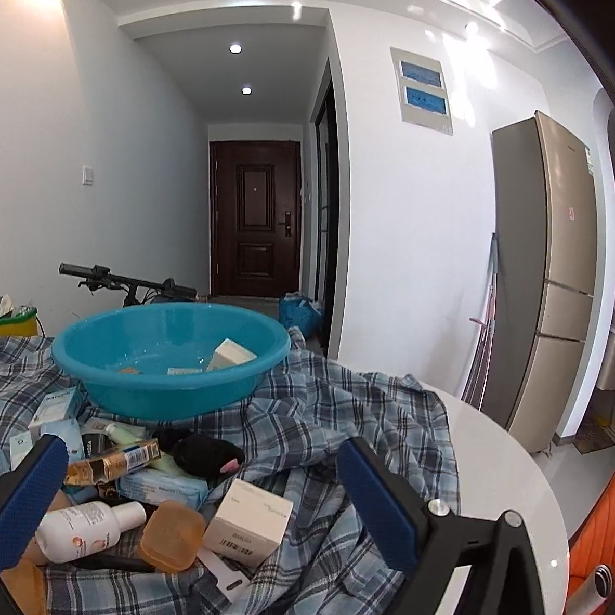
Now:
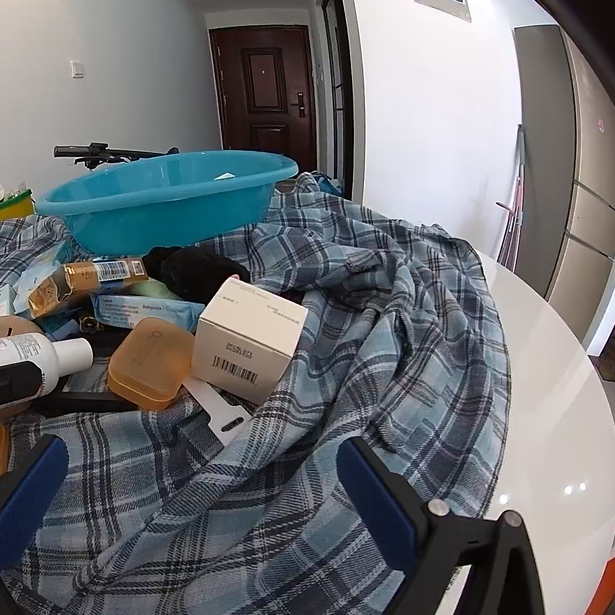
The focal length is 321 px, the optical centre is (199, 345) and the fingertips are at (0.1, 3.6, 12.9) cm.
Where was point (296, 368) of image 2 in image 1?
[282, 546]
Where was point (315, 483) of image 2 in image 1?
out of view
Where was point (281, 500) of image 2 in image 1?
out of view
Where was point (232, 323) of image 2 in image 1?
[237, 520]
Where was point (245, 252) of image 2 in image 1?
[239, 425]
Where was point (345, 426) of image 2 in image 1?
[316, 588]
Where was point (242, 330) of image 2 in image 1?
[244, 525]
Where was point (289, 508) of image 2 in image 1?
out of view
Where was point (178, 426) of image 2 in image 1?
[193, 584]
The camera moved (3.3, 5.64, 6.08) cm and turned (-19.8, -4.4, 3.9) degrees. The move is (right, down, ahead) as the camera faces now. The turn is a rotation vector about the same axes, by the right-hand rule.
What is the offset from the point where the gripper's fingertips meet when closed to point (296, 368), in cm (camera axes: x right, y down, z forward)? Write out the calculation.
Match in image 1: (282, 546)
Lens distortion: too large to triangulate
Estimated depth ≈ 17.2 cm
Right of the camera ≈ 5.4 cm
Down from the camera ≈ 1.3 cm
From the fingertips = (right, down, depth) - fingertips = (5.4, 1.3, 17.2) - (0.1, 3.6, 12.9) = (5.3, -2.3, 4.3) cm
Between the fingers? no
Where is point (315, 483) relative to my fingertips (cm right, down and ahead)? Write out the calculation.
Match in image 1: out of view, so can't triangulate
Estimated depth ≈ 11.8 cm
Right of the camera ≈ 4.8 cm
Down from the camera ≈ 5.7 cm
From the fingertips = (right, down, depth) - fingertips = (4.8, 5.7, 11.8) - (0.1, 3.6, 12.9) = (4.7, 2.1, -1.1) cm
Between the fingers? maybe
